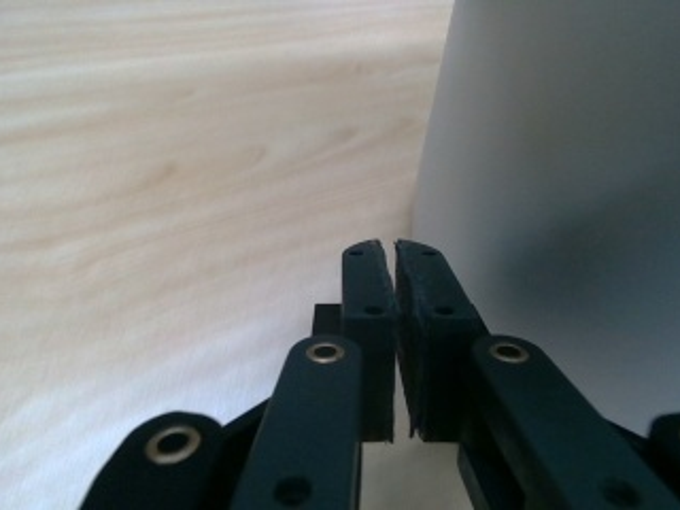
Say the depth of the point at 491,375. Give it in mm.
In this image, the depth of the point at 491,375 is roughly 67 millimeters.
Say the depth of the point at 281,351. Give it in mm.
In this image, the depth of the point at 281,351 is roughly 154 millimeters.
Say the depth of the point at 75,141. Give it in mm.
In this image, the depth of the point at 75,141 is roughly 214 millimeters.
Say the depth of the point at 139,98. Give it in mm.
In this image, the depth of the point at 139,98 is roughly 243 millimeters.
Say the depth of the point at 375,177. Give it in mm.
In this image, the depth of the point at 375,177 is roughly 220 millimeters.
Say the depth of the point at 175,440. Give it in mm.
In this image, the depth of the point at 175,440 is roughly 61 millimeters.
